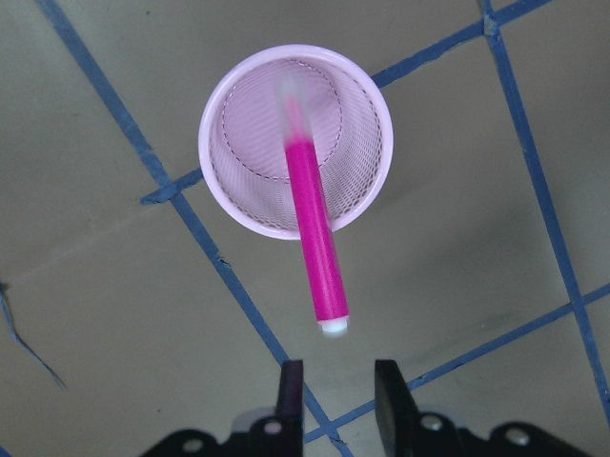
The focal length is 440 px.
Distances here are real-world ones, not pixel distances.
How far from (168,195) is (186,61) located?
0.089 meters

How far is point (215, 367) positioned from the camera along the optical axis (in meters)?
0.352

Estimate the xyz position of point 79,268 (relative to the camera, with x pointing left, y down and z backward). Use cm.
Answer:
(16.3, 3.0, -31.1)

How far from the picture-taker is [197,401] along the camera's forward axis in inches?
14.21

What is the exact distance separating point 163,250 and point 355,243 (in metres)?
0.139

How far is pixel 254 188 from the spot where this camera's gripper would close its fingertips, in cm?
14.2

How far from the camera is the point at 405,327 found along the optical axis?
36.2 centimetres

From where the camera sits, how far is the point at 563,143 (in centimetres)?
32.4

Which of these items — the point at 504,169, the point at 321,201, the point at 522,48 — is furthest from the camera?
the point at 504,169

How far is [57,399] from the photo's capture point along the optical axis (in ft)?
1.129

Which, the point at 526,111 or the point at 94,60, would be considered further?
the point at 526,111

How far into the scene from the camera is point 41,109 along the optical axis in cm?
27.3

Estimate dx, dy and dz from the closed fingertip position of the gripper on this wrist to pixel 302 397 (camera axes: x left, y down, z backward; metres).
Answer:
(0.013, -0.008, 0.027)

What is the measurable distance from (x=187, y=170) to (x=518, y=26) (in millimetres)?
241

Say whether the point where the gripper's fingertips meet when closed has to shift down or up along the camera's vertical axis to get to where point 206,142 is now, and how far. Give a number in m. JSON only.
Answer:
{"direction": "up", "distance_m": 0.098}

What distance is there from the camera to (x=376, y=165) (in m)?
0.213

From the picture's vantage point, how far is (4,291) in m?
0.310

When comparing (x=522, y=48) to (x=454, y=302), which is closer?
(x=522, y=48)

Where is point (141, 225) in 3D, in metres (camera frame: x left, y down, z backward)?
(0.117, 0.000, -0.306)

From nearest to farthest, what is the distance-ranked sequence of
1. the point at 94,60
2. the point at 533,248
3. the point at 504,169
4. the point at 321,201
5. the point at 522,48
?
the point at 321,201
the point at 94,60
the point at 522,48
the point at 504,169
the point at 533,248

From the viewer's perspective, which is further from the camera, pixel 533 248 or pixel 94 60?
pixel 533 248

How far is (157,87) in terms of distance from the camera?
27.7cm

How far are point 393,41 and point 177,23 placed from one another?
0.444ft

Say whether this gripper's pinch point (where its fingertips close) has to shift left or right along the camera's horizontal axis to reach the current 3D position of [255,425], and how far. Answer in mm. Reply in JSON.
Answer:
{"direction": "left", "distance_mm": 25}

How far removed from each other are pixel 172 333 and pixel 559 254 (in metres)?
0.314

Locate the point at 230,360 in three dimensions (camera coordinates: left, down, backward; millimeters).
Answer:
(64, 108, -352)

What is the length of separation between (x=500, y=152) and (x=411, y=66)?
3.68 inches
